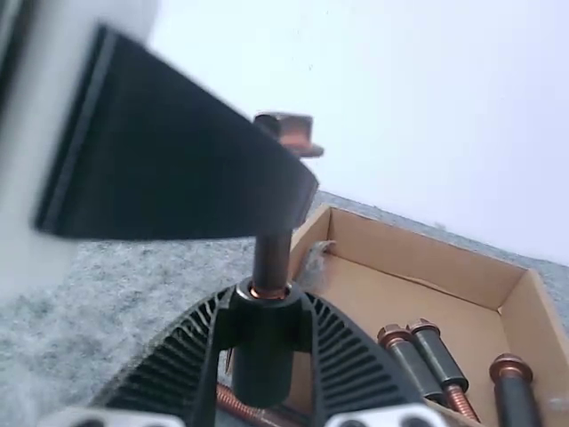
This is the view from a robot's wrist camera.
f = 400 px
[INFO] the spot at pixel [165, 284] depth value: 28.4 cm
[INFO] 3D distance between the spot at pixel [563, 57] and the spot at pixel [324, 387]: 39.2 cm
[INFO] the spot at pixel [324, 387] camera range: 8.3 cm
[INFO] depth of the spot at pixel [399, 148]: 43.0 cm
[INFO] the spot at pixel [399, 148] ↔ the spot at pixel [238, 305] distance: 35.7 cm
